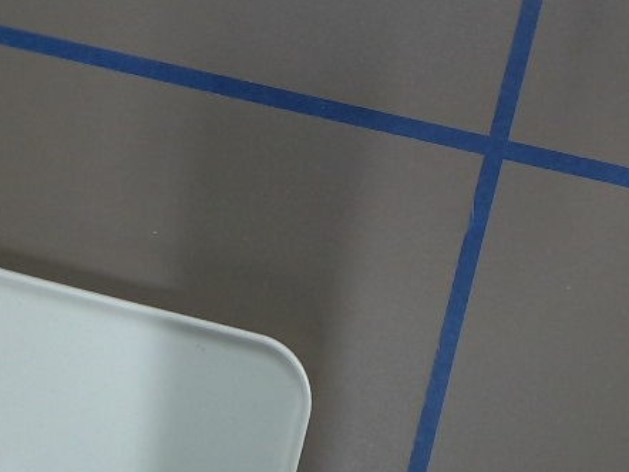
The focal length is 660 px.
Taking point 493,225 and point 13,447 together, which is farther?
point 13,447

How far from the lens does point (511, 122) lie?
0.333 m

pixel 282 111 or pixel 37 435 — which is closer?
pixel 282 111

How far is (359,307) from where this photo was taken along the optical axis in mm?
351

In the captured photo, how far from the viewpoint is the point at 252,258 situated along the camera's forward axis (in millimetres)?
356

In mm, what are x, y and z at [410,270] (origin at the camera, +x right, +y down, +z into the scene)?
(51, 18, 346)

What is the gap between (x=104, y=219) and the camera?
36.4cm

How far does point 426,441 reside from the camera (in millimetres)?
353

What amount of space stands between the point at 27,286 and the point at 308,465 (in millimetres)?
179

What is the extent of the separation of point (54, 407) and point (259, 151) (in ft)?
0.587

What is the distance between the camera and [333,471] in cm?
36.0

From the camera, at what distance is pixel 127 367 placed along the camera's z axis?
1.202 feet

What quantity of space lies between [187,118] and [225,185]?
4.1 cm

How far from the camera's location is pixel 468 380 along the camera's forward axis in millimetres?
347

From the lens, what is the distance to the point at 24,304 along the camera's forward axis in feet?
1.215

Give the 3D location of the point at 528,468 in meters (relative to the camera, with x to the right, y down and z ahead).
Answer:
(0.114, 0.124, 0.347)

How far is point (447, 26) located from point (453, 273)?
13.0 centimetres

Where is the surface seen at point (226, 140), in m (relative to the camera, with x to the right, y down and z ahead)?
(-0.046, -0.051, 0.352)

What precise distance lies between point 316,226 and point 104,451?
6.64 inches

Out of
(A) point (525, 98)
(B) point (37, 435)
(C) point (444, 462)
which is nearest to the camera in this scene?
(A) point (525, 98)

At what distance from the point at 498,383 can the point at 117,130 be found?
244mm

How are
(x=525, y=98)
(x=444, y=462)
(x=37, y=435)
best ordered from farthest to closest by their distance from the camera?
1. (x=37, y=435)
2. (x=444, y=462)
3. (x=525, y=98)
